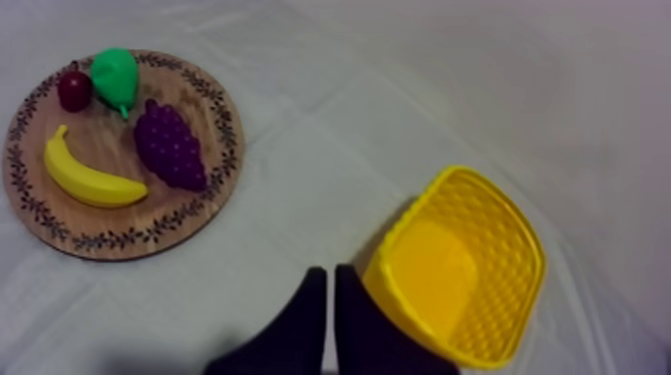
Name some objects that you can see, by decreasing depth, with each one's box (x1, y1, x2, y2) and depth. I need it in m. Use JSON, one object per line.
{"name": "yellow plastic basket", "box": [363, 167, 545, 369], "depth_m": 0.489}
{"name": "round wooden plate", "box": [3, 50, 244, 260], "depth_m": 0.388}
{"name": "green toy pear", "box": [90, 48, 139, 120], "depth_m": 0.383}
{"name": "purple toy grapes", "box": [134, 99, 207, 191], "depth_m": 0.372}
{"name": "red toy cherry", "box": [57, 62, 93, 113], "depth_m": 0.370}
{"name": "yellow toy banana", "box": [44, 125, 148, 207], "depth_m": 0.326}

